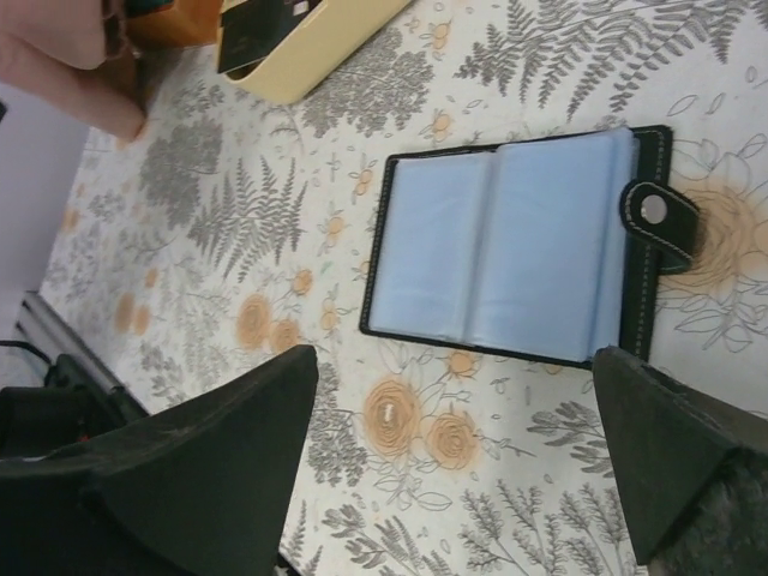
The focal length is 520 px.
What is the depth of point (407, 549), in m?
0.26
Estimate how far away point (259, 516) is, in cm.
10.3
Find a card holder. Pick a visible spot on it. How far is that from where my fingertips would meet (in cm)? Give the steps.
Where the fingertips would meet: at (454, 358), depth ~ 14.9 cm
Card holder: at (532, 233), depth ~ 23.1 cm
Ahead = object depth - fingertip depth = 23.1 - 14.9 = 8.2 cm
Right of the fingertips ~ 3.4 cm
Down from the fingertips ~ -4.5 cm
Straight-line distance = sqrt(ahead**2 + right**2 + down**2) = sqrt(8.2**2 + 3.4**2 + (-4.5)**2) = 10.0 cm
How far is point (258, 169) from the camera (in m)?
0.39
